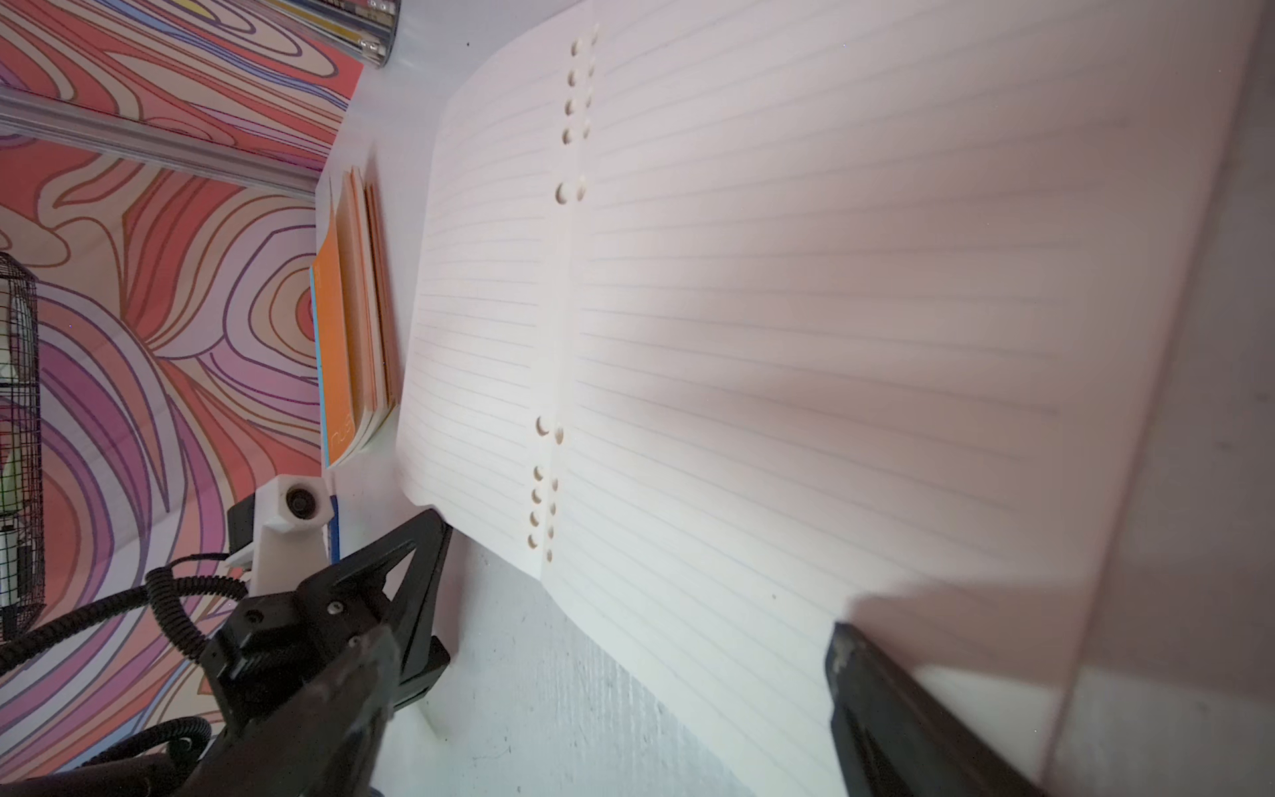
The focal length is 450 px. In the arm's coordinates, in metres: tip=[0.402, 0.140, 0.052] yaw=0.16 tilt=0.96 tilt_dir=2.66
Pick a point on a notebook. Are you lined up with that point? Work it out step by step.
Notebook: pixel (807, 244)
Where the gripper would land if it went straight down: (730, 604)
Offset right in the picture ≈ 0.026 m
Offset up in the picture ≈ 0.084 m
Picture right, in the arm's axes = (cos(yaw), sin(yaw)) = (cos(0.16), sin(0.16)) = (0.987, 0.159)
Picture up, in the arm's axes = (-sin(yaw), cos(yaw)) = (-0.159, 0.987)
Move = offset right × picture right + offset up × picture up = 0.026 × (0.987, 0.159) + 0.084 × (-0.159, 0.987) = (0.012, 0.087) m
Goal = tip + move = (0.402, 0.140) + (0.012, 0.087) = (0.414, 0.227) m
Length of the move = √(0.012² + 0.087²) = 0.088 m
Lined up (within 0.02 m)? 0.088 ≥ 0.02, so no
